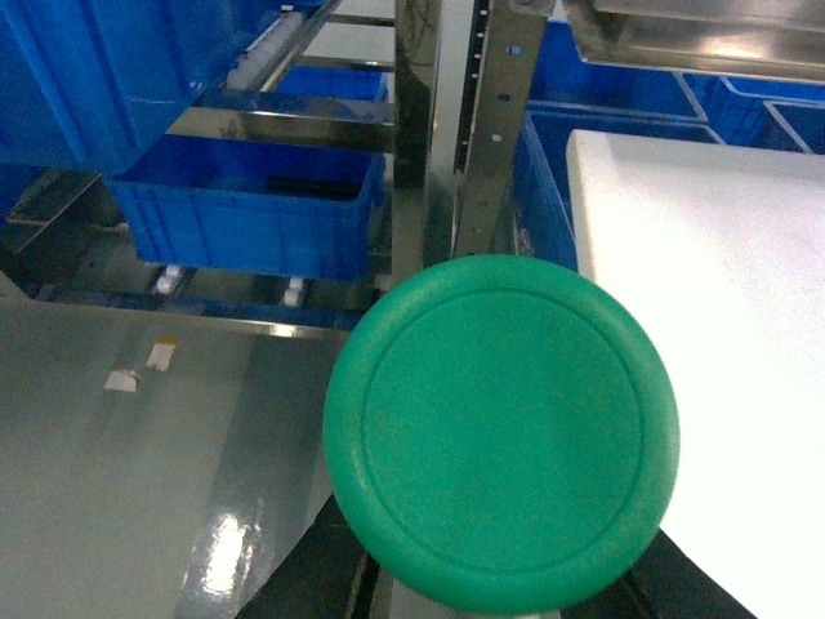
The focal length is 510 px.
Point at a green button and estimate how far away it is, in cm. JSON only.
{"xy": [500, 431], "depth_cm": 6.5}
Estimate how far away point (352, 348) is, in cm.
6.7
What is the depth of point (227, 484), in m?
0.954
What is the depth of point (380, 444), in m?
0.065
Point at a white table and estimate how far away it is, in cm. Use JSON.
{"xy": [722, 350], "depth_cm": 33.1}
